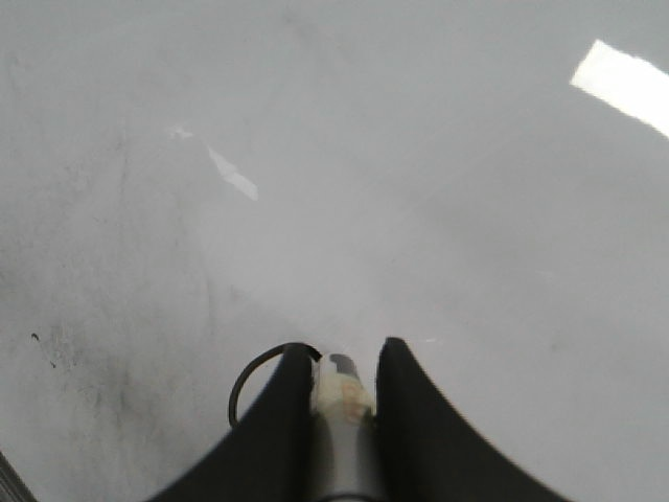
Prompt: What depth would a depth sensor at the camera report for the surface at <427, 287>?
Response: Maybe 18.7 cm.

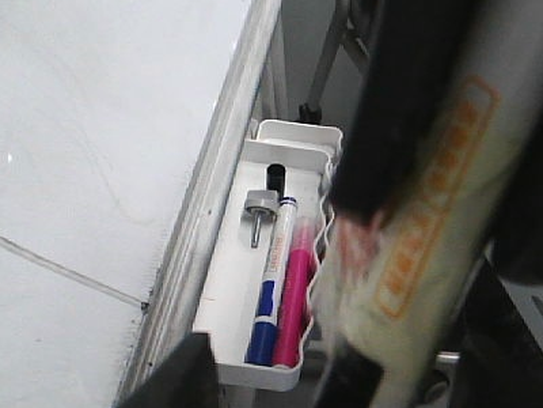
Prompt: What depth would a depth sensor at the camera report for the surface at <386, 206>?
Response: Maybe 8.8 cm.

